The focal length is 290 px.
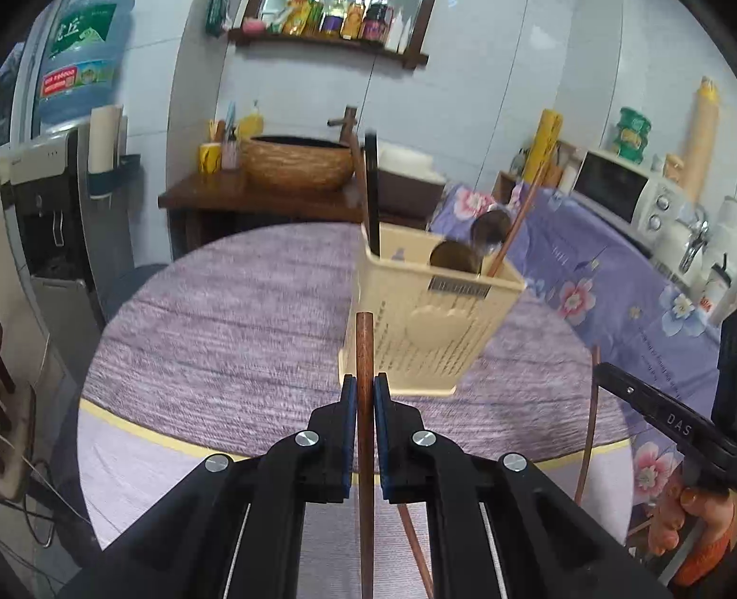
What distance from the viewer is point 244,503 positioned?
5.9 centimetres

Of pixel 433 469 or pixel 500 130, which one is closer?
pixel 433 469

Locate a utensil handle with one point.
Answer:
[593,417]

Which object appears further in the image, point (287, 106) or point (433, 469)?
point (287, 106)

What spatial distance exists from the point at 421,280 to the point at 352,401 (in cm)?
13.0

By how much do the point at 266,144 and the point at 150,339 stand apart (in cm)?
61.4

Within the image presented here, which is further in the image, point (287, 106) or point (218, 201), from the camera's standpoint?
point (287, 106)

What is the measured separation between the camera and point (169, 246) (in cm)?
78.8

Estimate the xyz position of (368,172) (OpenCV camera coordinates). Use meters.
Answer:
(0.000, -0.081, 0.174)

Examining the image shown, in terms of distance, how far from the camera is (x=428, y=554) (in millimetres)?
163

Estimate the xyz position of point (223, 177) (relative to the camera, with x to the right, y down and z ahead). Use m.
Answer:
(-0.485, -0.413, 0.832)

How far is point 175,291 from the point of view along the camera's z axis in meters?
0.344

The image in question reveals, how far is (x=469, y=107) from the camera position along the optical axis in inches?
40.00

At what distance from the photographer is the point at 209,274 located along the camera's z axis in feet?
1.284

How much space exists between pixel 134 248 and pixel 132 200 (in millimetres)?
178

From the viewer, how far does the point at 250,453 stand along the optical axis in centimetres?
20.9

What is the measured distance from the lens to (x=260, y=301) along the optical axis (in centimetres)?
37.1

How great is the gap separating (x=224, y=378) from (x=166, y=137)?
0.770 meters
